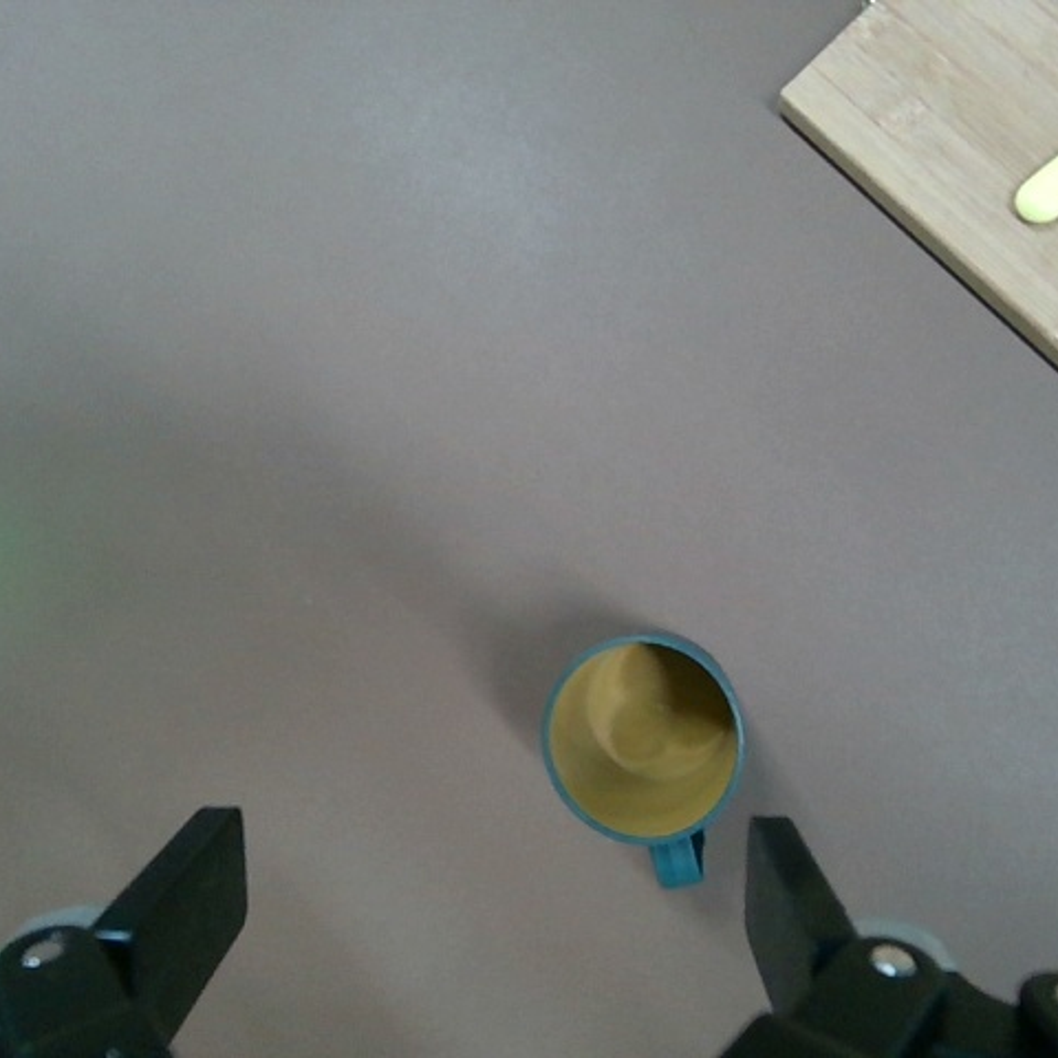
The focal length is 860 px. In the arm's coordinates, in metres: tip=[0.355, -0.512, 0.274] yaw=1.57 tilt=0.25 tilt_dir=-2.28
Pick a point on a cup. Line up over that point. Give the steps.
Cup: pixel (644, 728)
Spot straight below the gripper: (636, 698)
Gap right in the picture ≈ 0.004 m
Gap up in the picture ≈ -0.014 m
Picture right, in the arm's axes = (cos(yaw), sin(yaw)) = (cos(1.57), sin(1.57)) = (0.001, 1.000)
Picture up, in the arm's axes = (-sin(yaw), cos(yaw)) = (-1.000, 0.001)
Move = gap right × picture right + gap up × picture up = 0.004 × (0.001, 1.000) + (-0.014) × (-1.000, 0.001) = (0.014, 0.004) m
Goal = tip + move = (0.355, -0.512) + (0.014, 0.004) = (0.369, -0.508) m
Distance to move = √(0.014² + 0.004²) = 0.015 m
Lined up before the move (within 0.02 m)? 0.015 < 0.02, so yes
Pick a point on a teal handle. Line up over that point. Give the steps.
Teal handle: pixel (673, 858)
Spot straight below the gripper: (636, 698)
Gap right in the picture ≈ 0.021 m
Gap up in the picture ≈ -0.056 m
Picture right, in the arm's axes = (cos(yaw), sin(yaw)) = (cos(1.57), sin(1.57)) = (0.001, 1.000)
Picture up, in the arm's axes = (-sin(yaw), cos(yaw)) = (-1.000, 0.001)
Move = gap right × picture right + gap up × picture up = 0.021 × (0.001, 1.000) + (-0.056) × (-1.000, 0.001) = (0.056, 0.021) m
Goal = tip + move = (0.355, -0.512) + (0.056, 0.021) = (0.411, -0.491) m
Distance to move = √(0.056² + 0.021²) = 0.060 m
Lined up before the move (within 0.02 m)? 0.060 ≥ 0.02, so no
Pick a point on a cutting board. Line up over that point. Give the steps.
Cutting board: pixel (937, 100)
Spot straight below the gripper: (636, 698)
Gap right in the picture ≈ 0.157 m
Gap up in the picture ≈ 0.289 m
Picture right, in the arm's axes = (cos(yaw), sin(yaw)) = (cos(1.57), sin(1.57)) = (0.001, 1.000)
Picture up, in the arm's axes = (-sin(yaw), cos(yaw)) = (-1.000, 0.001)
Move = gap right × picture right + gap up × picture up = 0.157 × (0.001, 1.000) + 0.289 × (-1.000, 0.001) = (-0.289, 0.157) m
Goal = tip + move = (0.355, -0.512) + (-0.289, 0.157) = (0.066, -0.355) m
Distance to move = √((-0.289)² + 0.157²) = 0.329 m
Lined up before the move (within 0.02 m)? 0.329 ≥ 0.02, so no
